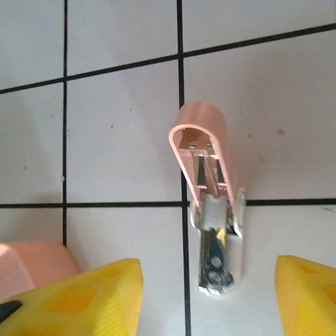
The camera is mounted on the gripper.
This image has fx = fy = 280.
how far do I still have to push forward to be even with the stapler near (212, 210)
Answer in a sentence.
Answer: Ignoring sideways offset, the stapler near (212, 210) is ahead of the fingertips along the gripper's pointing direction by 2.2 inches.
